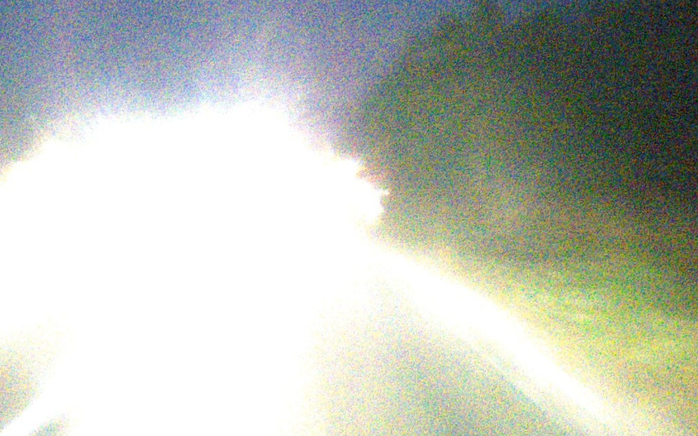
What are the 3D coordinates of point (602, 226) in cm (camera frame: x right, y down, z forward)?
(532, 16, 2338)

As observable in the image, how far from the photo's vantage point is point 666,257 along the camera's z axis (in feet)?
56.5

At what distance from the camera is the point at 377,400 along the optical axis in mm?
7683

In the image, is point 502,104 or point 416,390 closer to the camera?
point 416,390

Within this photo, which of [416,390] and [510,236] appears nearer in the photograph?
[416,390]

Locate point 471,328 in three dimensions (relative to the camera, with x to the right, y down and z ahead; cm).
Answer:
(127, 109, 1150)

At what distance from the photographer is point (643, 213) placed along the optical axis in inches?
832

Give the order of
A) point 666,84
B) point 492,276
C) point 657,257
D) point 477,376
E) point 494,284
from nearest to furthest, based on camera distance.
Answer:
point 477,376
point 494,284
point 492,276
point 657,257
point 666,84

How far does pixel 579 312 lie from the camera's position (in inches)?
418

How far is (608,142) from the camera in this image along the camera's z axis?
29561 millimetres

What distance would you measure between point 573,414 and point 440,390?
3.67ft

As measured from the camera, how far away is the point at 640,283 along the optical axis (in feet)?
42.9

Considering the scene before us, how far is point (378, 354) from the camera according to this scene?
9484mm

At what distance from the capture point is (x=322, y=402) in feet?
25.0

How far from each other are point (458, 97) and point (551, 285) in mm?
17264

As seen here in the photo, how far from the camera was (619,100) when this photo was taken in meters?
23.9

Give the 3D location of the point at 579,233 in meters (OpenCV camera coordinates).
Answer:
(4.99, 0.32, 24.04)

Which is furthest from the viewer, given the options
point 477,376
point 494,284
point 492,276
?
point 492,276

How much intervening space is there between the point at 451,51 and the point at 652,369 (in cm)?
2270

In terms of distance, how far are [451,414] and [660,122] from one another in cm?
1536

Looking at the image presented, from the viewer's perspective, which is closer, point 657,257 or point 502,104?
point 657,257

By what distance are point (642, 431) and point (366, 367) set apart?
8.64 ft

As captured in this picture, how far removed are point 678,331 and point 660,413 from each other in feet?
8.58
